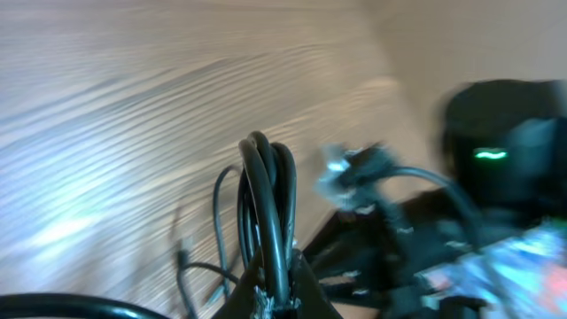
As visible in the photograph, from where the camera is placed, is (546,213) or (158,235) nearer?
(546,213)

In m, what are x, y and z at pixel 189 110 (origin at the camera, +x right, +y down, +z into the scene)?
(-0.121, -0.063, 0.365)

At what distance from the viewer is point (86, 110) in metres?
0.29

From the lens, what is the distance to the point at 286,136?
0.47 metres

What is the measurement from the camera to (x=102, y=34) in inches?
12.51

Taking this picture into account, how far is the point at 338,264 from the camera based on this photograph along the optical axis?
218mm

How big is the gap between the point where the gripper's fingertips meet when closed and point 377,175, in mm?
116

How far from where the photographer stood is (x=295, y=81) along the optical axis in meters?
0.53

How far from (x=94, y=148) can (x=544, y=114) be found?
0.35 m

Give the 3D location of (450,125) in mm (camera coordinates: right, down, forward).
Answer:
(105, -22, 181)

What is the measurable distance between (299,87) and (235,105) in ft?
0.54

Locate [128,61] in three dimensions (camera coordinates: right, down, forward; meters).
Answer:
(-0.180, -0.113, 0.329)

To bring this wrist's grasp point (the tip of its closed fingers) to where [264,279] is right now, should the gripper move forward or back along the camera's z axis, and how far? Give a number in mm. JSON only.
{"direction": "back", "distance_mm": 25}

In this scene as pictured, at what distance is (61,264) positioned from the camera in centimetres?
24.1

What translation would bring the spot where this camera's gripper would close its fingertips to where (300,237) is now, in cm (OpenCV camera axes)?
(2.6, 8.2, 33.6)

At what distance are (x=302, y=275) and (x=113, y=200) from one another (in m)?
0.27

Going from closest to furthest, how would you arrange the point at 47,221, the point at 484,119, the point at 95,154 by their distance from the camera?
the point at 484,119
the point at 47,221
the point at 95,154

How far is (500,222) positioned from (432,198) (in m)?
0.05

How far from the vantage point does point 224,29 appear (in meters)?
0.45

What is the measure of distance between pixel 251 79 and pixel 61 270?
0.34 metres

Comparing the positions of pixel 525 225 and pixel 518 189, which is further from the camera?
pixel 525 225

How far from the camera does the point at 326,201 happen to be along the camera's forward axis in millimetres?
491

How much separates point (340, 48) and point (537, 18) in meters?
0.45

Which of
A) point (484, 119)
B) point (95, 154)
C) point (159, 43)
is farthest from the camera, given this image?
point (159, 43)

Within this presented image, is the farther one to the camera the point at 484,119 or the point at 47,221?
the point at 47,221

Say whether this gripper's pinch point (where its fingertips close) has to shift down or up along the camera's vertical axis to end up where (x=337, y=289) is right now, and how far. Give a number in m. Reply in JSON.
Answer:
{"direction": "down", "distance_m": 0.073}

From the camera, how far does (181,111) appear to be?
35.7 centimetres
